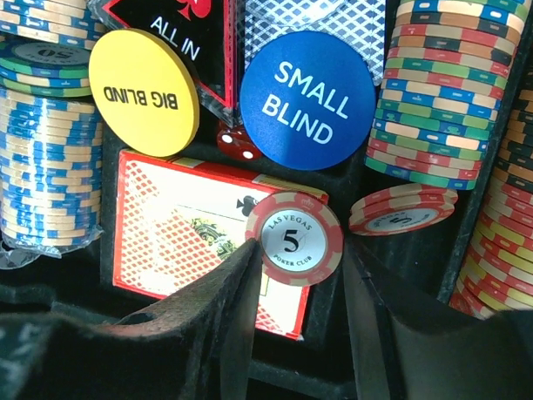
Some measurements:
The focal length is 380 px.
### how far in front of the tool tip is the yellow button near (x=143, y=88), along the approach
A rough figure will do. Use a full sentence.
The approach-axis offset between the TCP and the yellow button near (x=143, y=88) is 38mm.

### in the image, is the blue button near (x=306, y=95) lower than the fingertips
No.

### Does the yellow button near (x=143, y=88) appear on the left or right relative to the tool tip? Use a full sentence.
To center on the yellow button near (x=143, y=88), the arm must translate left.

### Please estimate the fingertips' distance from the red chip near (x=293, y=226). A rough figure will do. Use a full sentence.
Measured from the fingertips, the red chip near (x=293, y=226) is 16mm away.

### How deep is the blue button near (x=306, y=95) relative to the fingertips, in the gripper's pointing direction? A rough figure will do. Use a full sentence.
Looking down the gripper's axis, the fingertips are behind the blue button near (x=306, y=95) by 31mm.

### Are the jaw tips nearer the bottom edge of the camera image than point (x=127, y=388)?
No.

